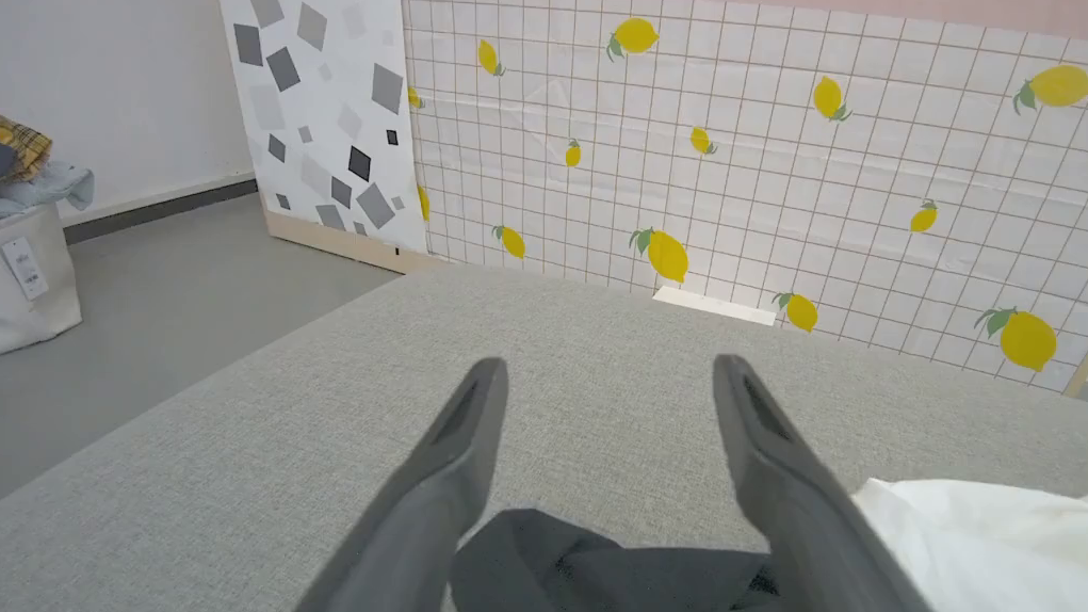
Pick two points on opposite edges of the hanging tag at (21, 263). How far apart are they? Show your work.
Physical size ≈ 10.6 cm
Edges: (10, 240), (39, 296)
Size in the image = √((39 − 10)² + (296 − 240)²) = 63 px
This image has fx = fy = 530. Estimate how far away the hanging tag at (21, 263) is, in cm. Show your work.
Depth = focal length × physical size ÷ size in the image = 530 × 10.6 ÷ 63 = 89.2 cm
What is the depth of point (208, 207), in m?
1.614
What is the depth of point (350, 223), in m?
1.233
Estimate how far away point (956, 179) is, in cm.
71.8
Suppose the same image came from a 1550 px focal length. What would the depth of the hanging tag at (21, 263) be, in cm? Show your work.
Depth = focal length × physical size ÷ size in the image = 1550 × 10.6 ÷ 63 = 260.8 cm
